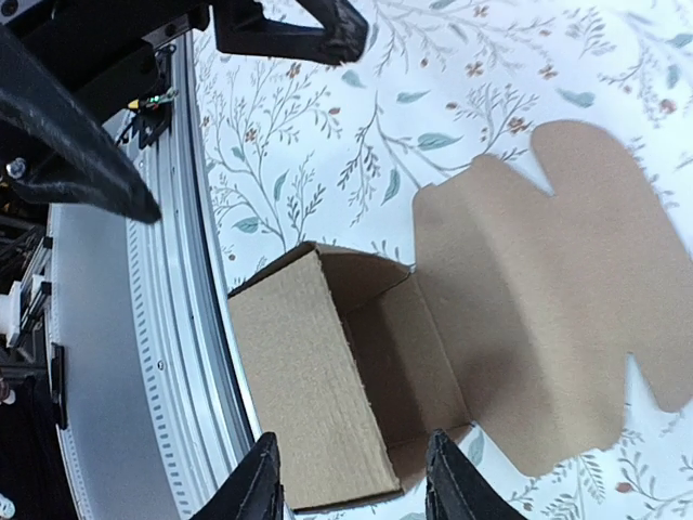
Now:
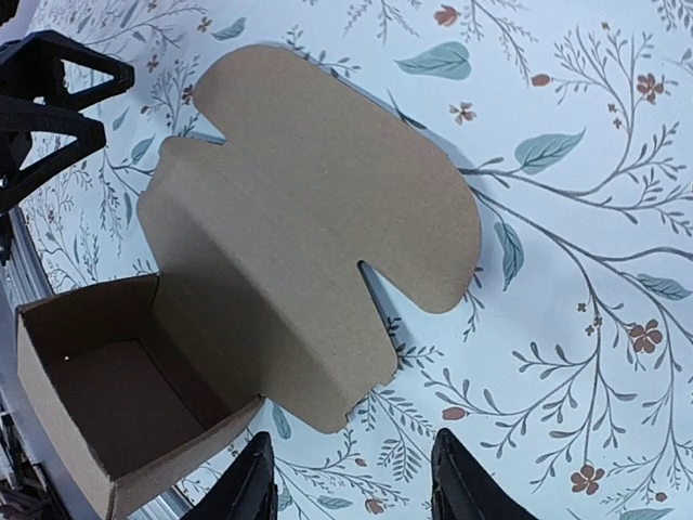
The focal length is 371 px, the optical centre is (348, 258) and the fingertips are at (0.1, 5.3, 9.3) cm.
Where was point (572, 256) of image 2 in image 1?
out of view
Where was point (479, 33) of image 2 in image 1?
out of view
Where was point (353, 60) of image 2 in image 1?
[676, 197]
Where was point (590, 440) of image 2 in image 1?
out of view
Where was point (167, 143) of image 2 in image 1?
[477, 156]
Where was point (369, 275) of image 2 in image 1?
[629, 365]
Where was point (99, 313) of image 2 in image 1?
[349, 279]
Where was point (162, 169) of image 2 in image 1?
[467, 178]
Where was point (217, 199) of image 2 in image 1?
[522, 239]
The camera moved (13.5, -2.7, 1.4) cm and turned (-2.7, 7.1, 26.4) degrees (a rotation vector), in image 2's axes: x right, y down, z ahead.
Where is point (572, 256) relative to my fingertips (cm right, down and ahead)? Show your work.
In image 1: out of view, so can't triangulate
Depth: about 13.1 cm
Right of the camera: about 9.0 cm
Down from the camera: about -0.1 cm
From the fingertips = (right, down, depth) - fingertips = (9.0, -0.1, 13.1) - (0.1, 5.3, 9.3) = (8.9, -5.4, 3.8) cm
Between the fingers? no
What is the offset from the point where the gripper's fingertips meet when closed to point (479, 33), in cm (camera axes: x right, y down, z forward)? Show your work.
In image 1: out of view, so can't triangulate
Depth: about 13.6 cm
Right of the camera: about 5.8 cm
Down from the camera: about -10.0 cm
From the fingertips = (right, down, depth) - fingertips = (5.8, -10.0, 13.6) - (0.1, 5.3, 9.3) = (5.7, -15.3, 4.3) cm
Between the fingers? no
